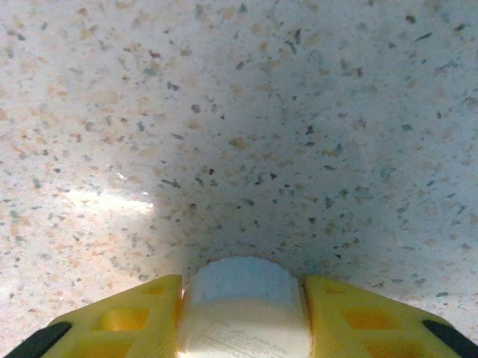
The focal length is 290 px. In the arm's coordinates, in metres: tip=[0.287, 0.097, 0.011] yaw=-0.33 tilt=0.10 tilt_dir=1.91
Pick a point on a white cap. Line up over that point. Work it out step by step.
White cap: pixel (243, 294)
Spot straight below the gripper: (244, 290)
Gap right in the image ≈ 0.001 m
Gap up in the image ≈ 0.011 m
Image right, in the arm's axes = (cos(yaw), sin(yaw)) = (cos(-0.33), sin(-0.33)) = (0.946, -0.324)
Image up, in the arm's axes = (-sin(yaw), cos(yaw)) = (0.324, 0.946)
Move = gap right × image right + gap up × image up = 0.001 × (0.946, -0.324) + 0.011 × (0.324, 0.946) = (0.005, 0.010) m
New position = tip + move = (0.287, 0.097) + (0.005, 0.010) = (0.292, 0.107) m
Distance to move = √(0.005² + 0.010²) = 0.011 m
Lined up before moving (within 0.02 m)? 0.011 < 0.02, so yes
